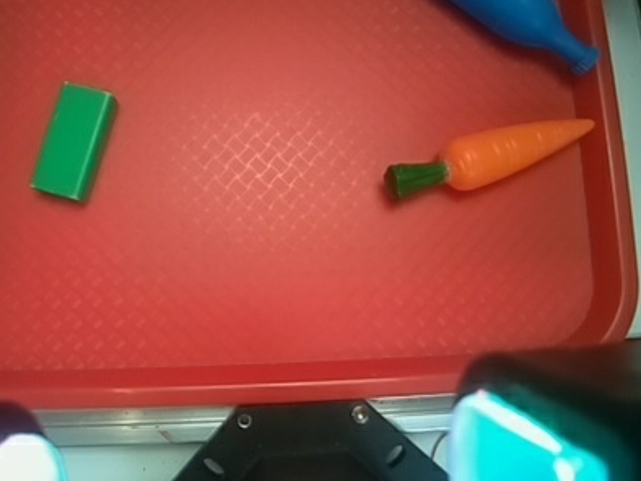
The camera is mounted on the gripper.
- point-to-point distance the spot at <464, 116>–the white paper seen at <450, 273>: no white paper in view
